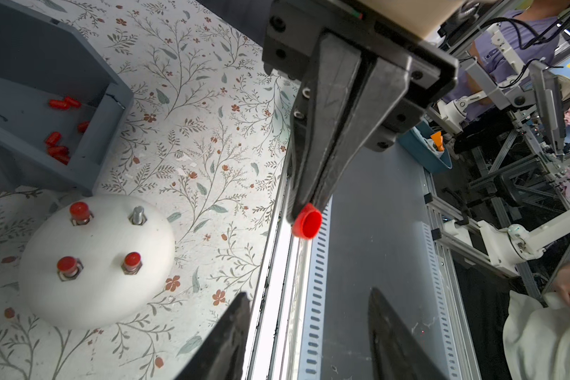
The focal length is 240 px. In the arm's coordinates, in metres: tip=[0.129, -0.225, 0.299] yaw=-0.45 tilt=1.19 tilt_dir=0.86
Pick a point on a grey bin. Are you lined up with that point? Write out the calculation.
Grey bin: at (33, 62)
Spot straight below the gripper: (180, 341)
Gap right in the picture ≈ -0.255 m
Gap up in the picture ≈ 0.258 m
Picture right, in the arm's axes = (cos(yaw), sin(yaw)) = (cos(-0.45), sin(-0.45)) = (0.900, -0.435)
Picture up, in the arm's axes = (-sin(yaw), cos(yaw)) = (0.435, 0.900)
Move = gap right × picture right + gap up × picture up = -0.255 × (0.900, -0.435) + 0.258 × (0.435, 0.900) = (-0.117, 0.343) m
Goal = tip + move = (0.129, -0.225) + (-0.117, 0.343) = (0.012, 0.118) m
Length of the move = √((-0.117)² + 0.343²) = 0.362 m
Lined up (within 0.02 m)? 0.362 ≥ 0.02, so no
